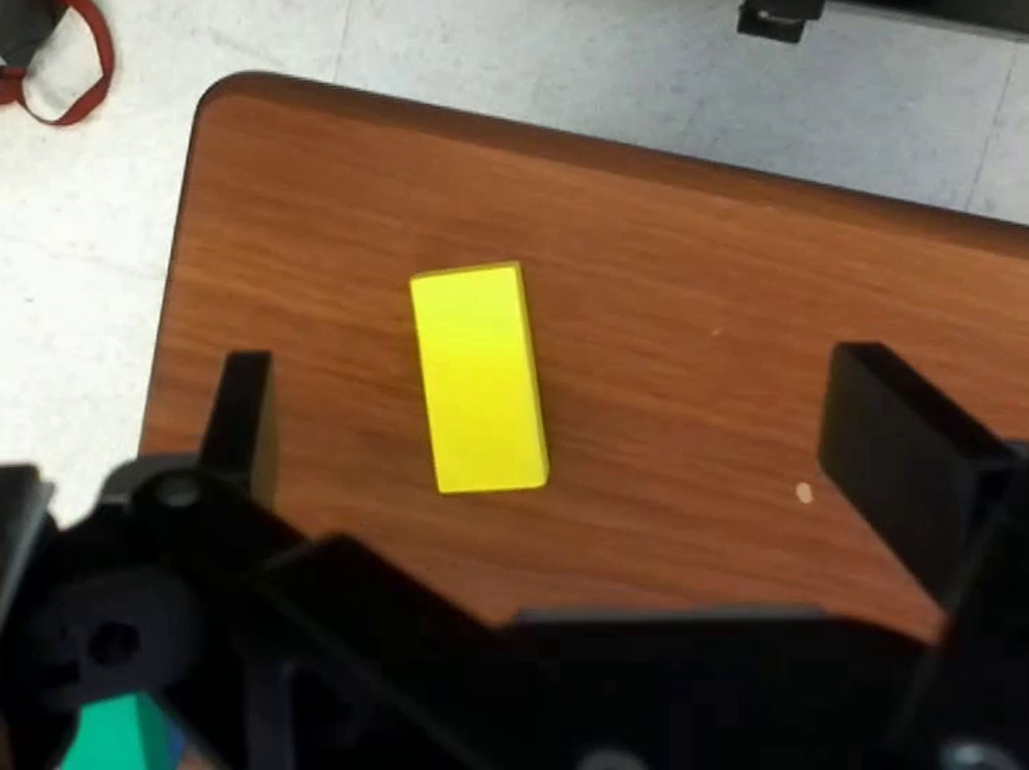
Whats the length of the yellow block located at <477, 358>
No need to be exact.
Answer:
2 inches
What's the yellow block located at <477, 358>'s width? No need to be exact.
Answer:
1 inch
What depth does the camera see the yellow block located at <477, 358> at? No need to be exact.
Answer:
11 inches
